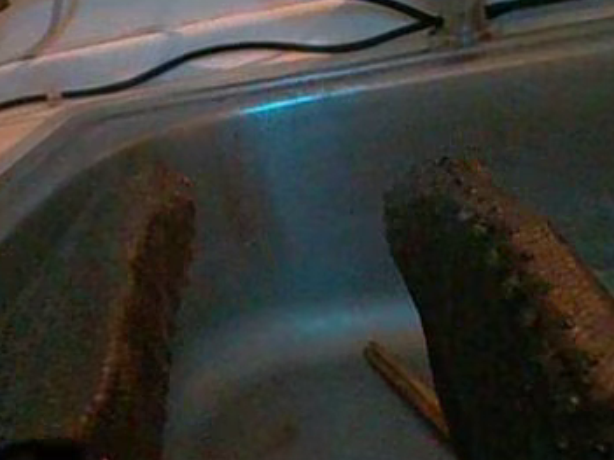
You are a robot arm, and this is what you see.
Find the depth of the spot at (228,406). Give it in cm. A rough figure will do. Leave out the unit. 43
What distance is the chopstick at pixel (406,385) from the camera at? Give it in cm. A rough figure will do. Leave out the unit. 43
What's the camera's distance to the spot at (418,114)? Give it in cm. A rough figure will do. Leave out the unit. 42
Where along the depth axis is the spot at (107,431), counting from the camera? Give it in cm. A rough figure will do. Leave out the unit. 6
i need the depth for the spot at (42,376)
Give it in cm. A rough figure will do. Leave out the unit. 6
how far away is the spot at (11,139) from the camera in this shot
Give it in cm. A rough figure will do. Leave out the unit. 44
If I'm looking through this camera, how far away is the spot at (504,105)? Give it in cm. A rough figure will do. Leave out the unit. 41
Depth of the spot at (404,13) from the viewer? Give it in cm. A rough figure will do. Leave out the unit. 46
